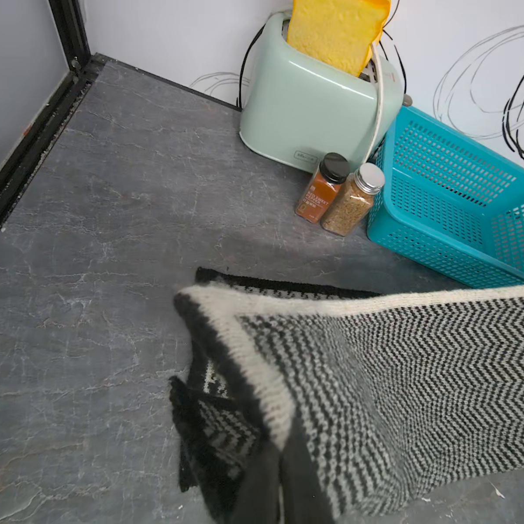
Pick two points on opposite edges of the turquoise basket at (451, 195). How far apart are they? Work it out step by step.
True span: about 24.3 cm
Opposite edges: (444, 274), (502, 157)
Span in the image = sqrt((502 - 444)^2 + (274 - 157)^2) = 131 px
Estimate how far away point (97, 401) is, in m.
0.303
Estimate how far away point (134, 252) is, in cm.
37.7
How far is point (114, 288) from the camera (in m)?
0.352
